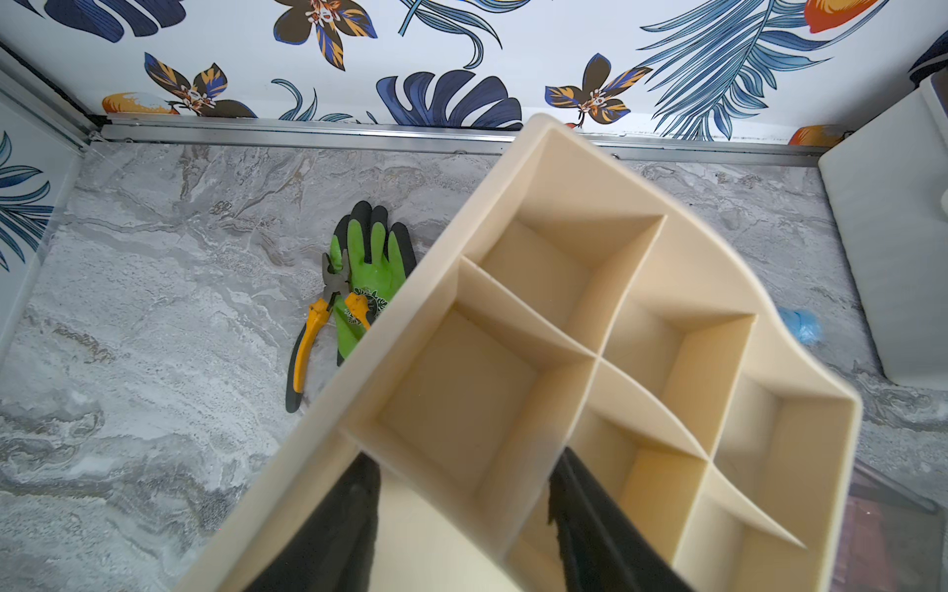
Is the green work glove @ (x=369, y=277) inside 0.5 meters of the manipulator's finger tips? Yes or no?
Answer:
Yes.
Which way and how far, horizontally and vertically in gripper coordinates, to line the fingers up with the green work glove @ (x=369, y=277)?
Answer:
Left: 0.108 meters / down: 0.076 meters.
